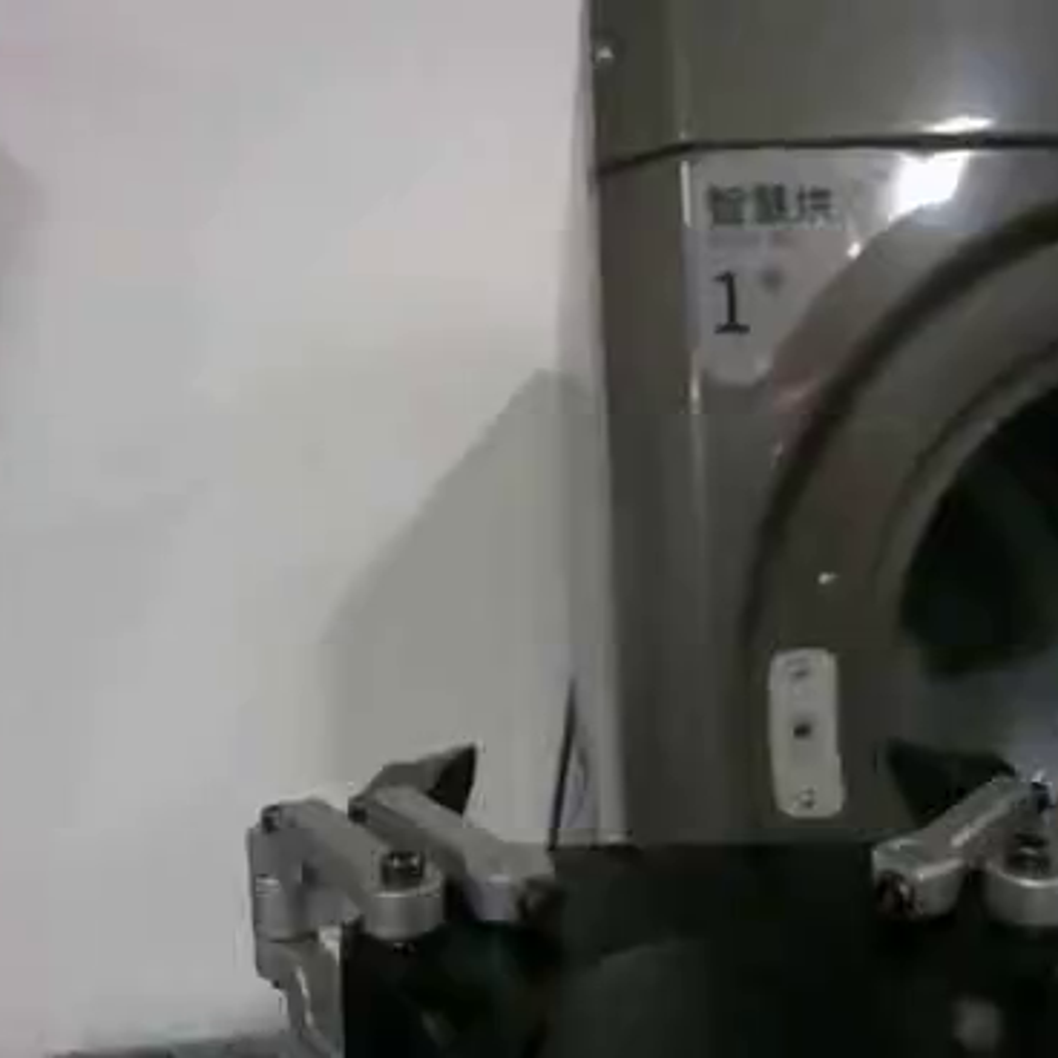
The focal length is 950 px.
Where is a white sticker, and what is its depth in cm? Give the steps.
Location: (803, 671)
Opposite edges: (800, 650), (809, 816)
Size in the image = √((809 − 800)² + (816 − 650)²) = 166 px
Physical size ≈ 8.4 cm
Distance = focal length × physical size ÷ size in the image = 950 × 8.4 ÷ 166 = 48.1 cm
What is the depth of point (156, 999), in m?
1.04
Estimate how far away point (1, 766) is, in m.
1.06
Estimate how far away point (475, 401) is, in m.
1.18
